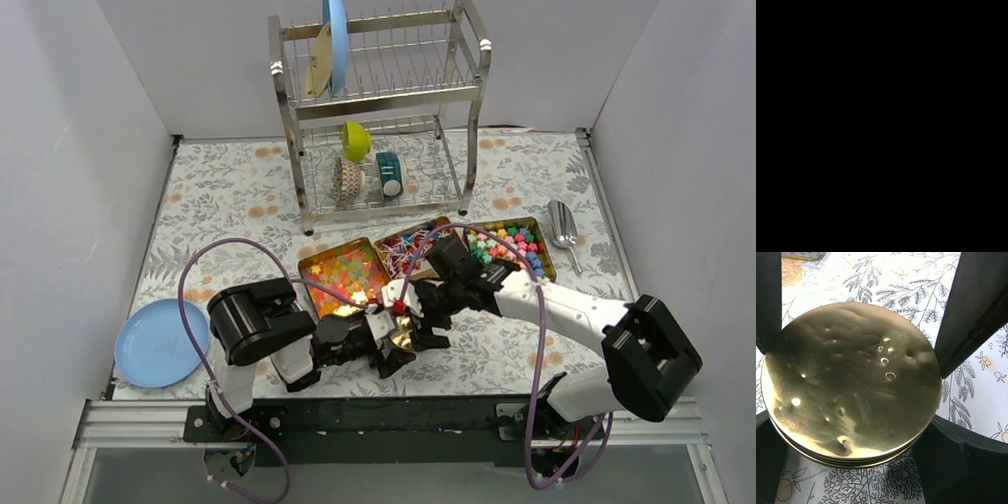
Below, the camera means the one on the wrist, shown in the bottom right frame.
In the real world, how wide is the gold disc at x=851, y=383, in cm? 7.4
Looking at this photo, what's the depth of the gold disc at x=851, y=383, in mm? 89
